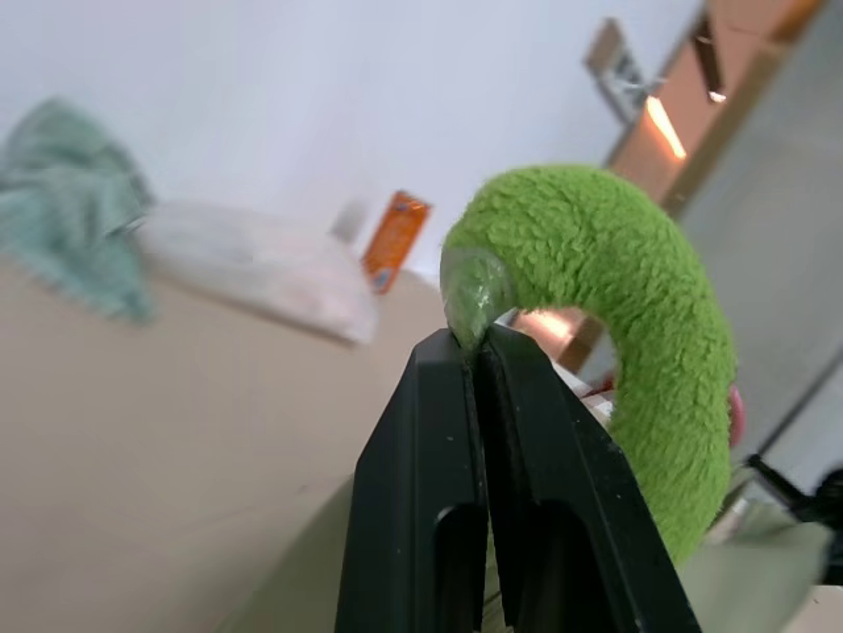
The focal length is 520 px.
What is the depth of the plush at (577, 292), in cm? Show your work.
Actual size: about 6.6 cm
Edge pixels: (479, 193), (729, 448)
Size in the image = sqrt((729 - 479)^2 + (448 - 193)^2) = 357 px
Depth = focal length * actual size / size in the image = 520 * 6.6 / 357 = 9.6 cm
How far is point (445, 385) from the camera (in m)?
0.071
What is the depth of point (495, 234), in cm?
9.4
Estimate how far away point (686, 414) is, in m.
0.092
